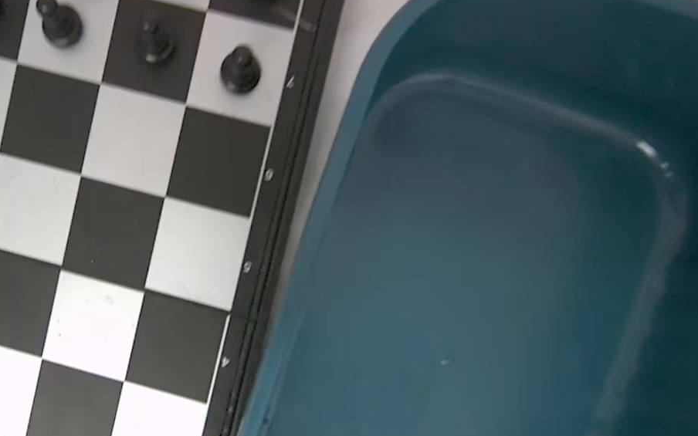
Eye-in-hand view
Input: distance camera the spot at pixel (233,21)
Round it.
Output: 8 inches
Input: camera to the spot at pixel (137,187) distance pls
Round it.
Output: 8 inches
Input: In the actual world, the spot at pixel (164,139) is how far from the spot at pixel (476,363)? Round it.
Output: 6 inches
